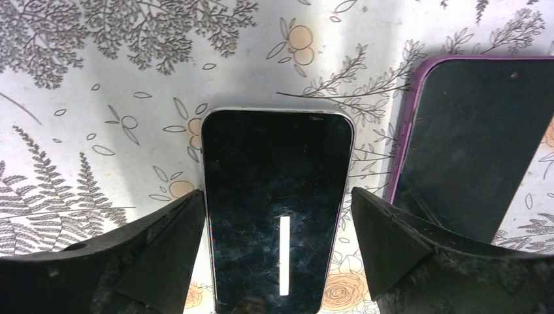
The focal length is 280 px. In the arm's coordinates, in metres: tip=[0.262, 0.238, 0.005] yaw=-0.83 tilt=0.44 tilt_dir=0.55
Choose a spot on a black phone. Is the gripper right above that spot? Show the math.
Black phone: pixel (277, 209)
Where the gripper would land: (278, 194)
Gap right in the image ≈ 0.000 m
Gap up in the image ≈ -0.005 m
Image right, in the arm's axes = (cos(yaw), sin(yaw)) = (cos(-0.83), sin(-0.83)) = (0.675, -0.738)
Image up, in the arm's axes = (-sin(yaw), cos(yaw)) = (0.738, 0.675)
Move = gap right · image right + gap up · image up = 0.000 · (0.675, -0.738) + (-0.005) · (0.738, 0.675) = (-0.004, -0.003) m
New position = tip + move = (0.262, 0.238) + (-0.004, -0.003) = (0.258, 0.235) m
Length of the move = √((-0.004)² + (-0.003)²) = 0.005 m
Lined up (within 0.02 m)? 0.005 < 0.02, so yes
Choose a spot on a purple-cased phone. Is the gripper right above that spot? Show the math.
Purple-cased phone: pixel (477, 144)
Where the gripper would land: (278, 194)
Gap right in the image ≈ 0.099 m
Gap up in the image ≈ 0.028 m
Image right, in the arm's axes = (cos(yaw), sin(yaw)) = (cos(-0.83), sin(-0.83)) = (0.675, -0.738)
Image up, in the arm's axes = (-sin(yaw), cos(yaw)) = (0.738, 0.675)
Move = gap right · image right + gap up · image up = 0.099 · (0.675, -0.738) + 0.028 · (0.738, 0.675) = (0.087, -0.054) m
New position = tip + move = (0.262, 0.238) + (0.087, -0.054) = (0.349, 0.184) m
Length of the move = √(0.087² + (-0.054)²) = 0.102 m
Lined up (within 0.02 m)? 0.102 ≥ 0.02, so no
